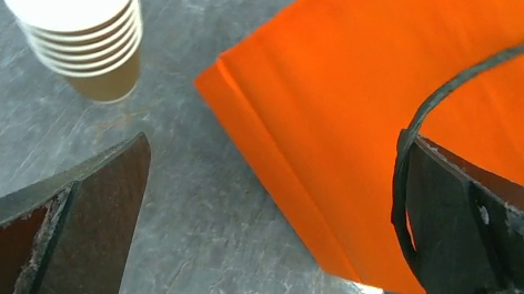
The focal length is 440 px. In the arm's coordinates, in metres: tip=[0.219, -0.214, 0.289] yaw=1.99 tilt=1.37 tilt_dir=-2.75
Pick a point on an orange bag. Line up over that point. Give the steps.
Orange bag: pixel (316, 93)
Spot straight below the gripper: (233, 252)
Error right in the picture ≈ 0.038 m
Error up in the picture ≈ 0.068 m
Picture right, in the arm's axes = (cos(yaw), sin(yaw)) = (cos(1.99), sin(1.99)) = (-0.407, 0.913)
Picture up, in the arm's axes = (-sin(yaw), cos(yaw)) = (-0.913, -0.407)
Move = error right × picture right + error up × picture up = 0.038 × (-0.407, 0.913) + 0.068 × (-0.913, -0.407) = (-0.078, 0.007) m
Goal = tip + move = (0.219, -0.214) + (-0.078, 0.007) = (0.141, -0.207) m
Distance to move = √((-0.078)² + 0.007²) = 0.078 m
Already lined up (within 0.02 m)? 0.078 ≥ 0.02, so no
